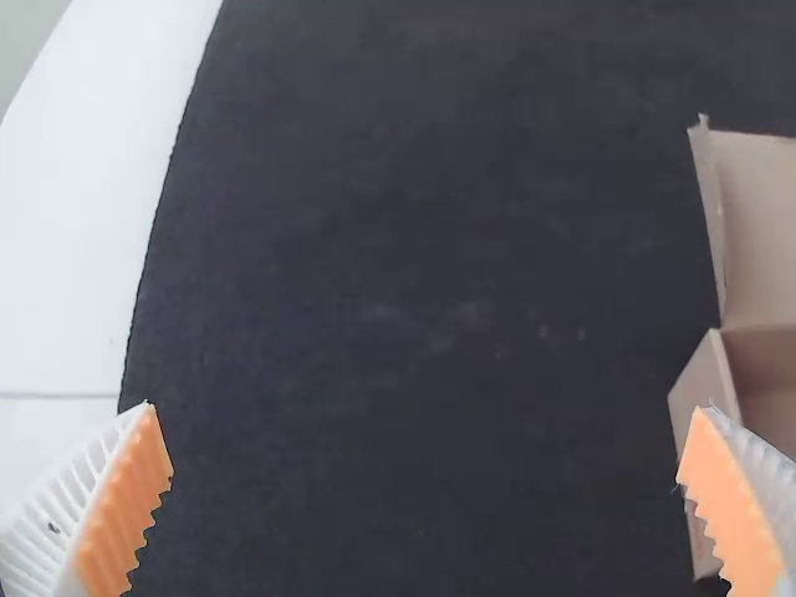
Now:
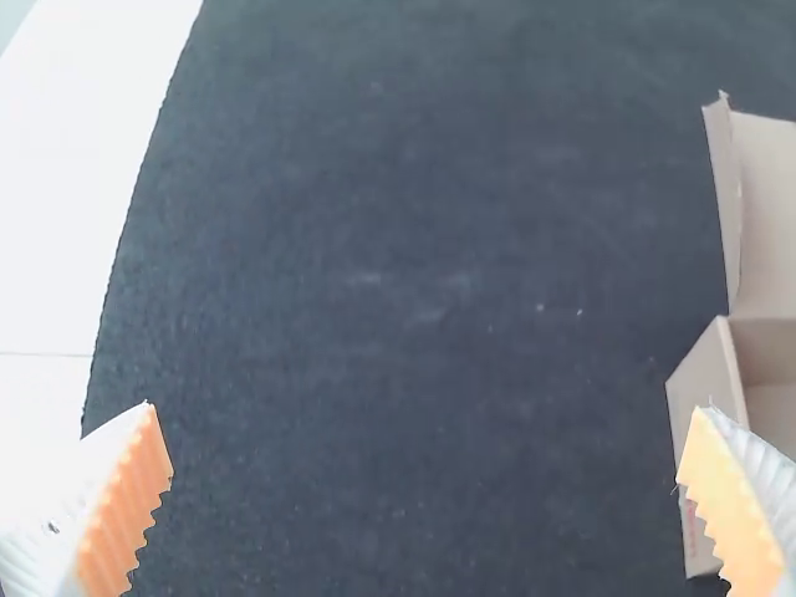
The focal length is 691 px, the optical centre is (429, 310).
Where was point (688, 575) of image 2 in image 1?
[696, 577]
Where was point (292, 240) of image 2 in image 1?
[305, 279]
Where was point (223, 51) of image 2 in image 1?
[228, 99]
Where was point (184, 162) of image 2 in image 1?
[197, 208]
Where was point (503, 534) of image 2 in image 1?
[516, 546]
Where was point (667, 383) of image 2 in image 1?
[668, 397]
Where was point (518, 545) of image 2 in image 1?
[530, 556]
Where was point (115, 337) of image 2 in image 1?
[139, 376]
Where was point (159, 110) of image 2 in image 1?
[170, 156]
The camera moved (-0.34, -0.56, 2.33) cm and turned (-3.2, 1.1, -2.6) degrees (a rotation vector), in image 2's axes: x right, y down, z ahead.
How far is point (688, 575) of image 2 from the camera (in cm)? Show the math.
Same point in image 1: (696, 577)
Lens distortion: too large to triangulate
Depth ≈ 34.7 cm
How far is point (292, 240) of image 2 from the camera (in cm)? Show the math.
Same point in image 1: (305, 279)
Lens distortion: small
Without the rotation = (305, 279) rotated by (3.2, -1.1, 2.6) degrees = (293, 234)
Parallax in y = 234 - 240 = -6 px, too small to triangulate
Depth ≈ 44.8 cm
